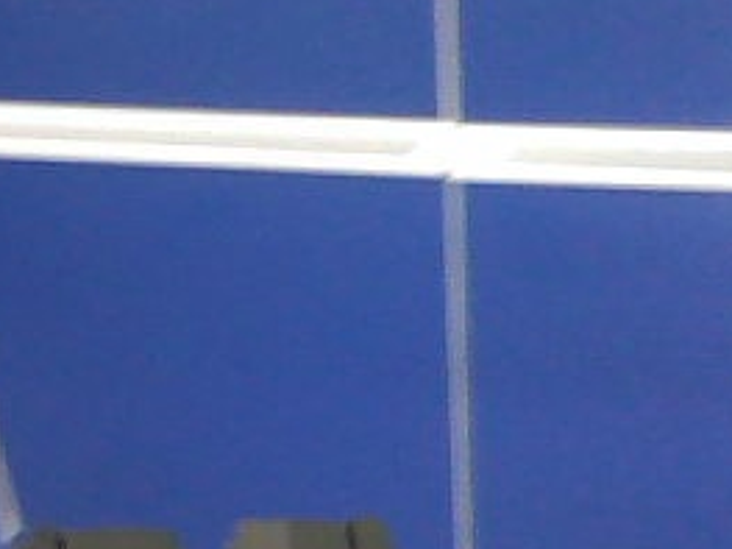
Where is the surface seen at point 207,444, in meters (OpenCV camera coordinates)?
(-0.121, 0.131, 1.041)

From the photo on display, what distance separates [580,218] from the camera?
0.852m

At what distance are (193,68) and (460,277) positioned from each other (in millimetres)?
219

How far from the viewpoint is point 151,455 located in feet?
3.478

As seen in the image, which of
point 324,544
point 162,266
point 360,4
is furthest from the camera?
point 162,266

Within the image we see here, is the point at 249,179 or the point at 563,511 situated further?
the point at 563,511

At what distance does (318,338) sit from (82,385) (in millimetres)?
203

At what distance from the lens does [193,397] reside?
1.010 metres

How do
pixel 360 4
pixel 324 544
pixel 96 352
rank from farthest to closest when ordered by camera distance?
pixel 96 352 > pixel 360 4 > pixel 324 544

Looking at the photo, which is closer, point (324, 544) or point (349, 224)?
point (324, 544)

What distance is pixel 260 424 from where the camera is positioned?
101.5cm

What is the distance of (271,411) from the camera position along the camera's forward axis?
3.291 ft

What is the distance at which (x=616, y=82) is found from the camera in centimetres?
79.1

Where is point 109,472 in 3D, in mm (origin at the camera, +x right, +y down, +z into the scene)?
(-205, 160, 1082)

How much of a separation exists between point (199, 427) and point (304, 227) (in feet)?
0.719

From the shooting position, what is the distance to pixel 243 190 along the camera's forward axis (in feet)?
2.899

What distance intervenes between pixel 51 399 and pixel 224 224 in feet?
0.797

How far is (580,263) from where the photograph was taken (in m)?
0.872

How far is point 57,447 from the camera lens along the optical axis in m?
1.077

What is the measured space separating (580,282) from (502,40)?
0.577ft

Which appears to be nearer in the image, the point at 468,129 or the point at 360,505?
the point at 468,129

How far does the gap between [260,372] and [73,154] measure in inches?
8.30

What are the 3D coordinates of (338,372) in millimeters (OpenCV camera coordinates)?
(-19, 69, 966)
